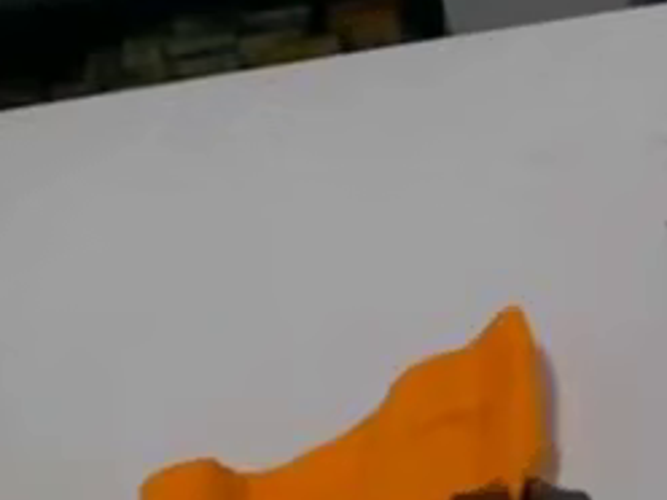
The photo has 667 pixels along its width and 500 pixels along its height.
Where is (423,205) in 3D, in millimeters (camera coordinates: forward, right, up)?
(330, 34, 16)

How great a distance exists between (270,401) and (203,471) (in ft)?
0.10

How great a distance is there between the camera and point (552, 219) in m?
0.30

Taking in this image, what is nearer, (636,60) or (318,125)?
(636,60)

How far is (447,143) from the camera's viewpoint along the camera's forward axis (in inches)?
13.92

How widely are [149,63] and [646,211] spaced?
5.318ft

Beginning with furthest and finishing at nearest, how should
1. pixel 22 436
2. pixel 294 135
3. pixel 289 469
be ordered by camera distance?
pixel 294 135 > pixel 22 436 > pixel 289 469

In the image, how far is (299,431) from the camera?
266 millimetres

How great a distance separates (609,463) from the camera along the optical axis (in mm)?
221

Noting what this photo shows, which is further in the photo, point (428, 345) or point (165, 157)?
point (165, 157)

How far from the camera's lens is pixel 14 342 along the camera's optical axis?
1.135ft

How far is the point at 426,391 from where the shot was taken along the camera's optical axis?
26.3 cm

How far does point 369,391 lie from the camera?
26.9 cm

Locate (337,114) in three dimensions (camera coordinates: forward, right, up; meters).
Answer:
(0.397, 0.003, 0.059)

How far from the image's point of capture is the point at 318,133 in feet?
1.28

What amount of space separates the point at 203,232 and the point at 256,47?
1421 millimetres

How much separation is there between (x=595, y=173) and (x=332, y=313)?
106mm

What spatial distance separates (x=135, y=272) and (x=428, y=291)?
12.2cm

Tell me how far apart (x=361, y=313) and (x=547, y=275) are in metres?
0.06

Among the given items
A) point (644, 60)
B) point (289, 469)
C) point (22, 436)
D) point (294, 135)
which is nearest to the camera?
point (289, 469)

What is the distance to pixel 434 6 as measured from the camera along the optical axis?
5.218 feet

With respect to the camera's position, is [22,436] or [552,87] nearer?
[22,436]

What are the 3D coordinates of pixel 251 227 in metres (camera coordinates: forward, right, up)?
(0.354, -0.030, 0.008)
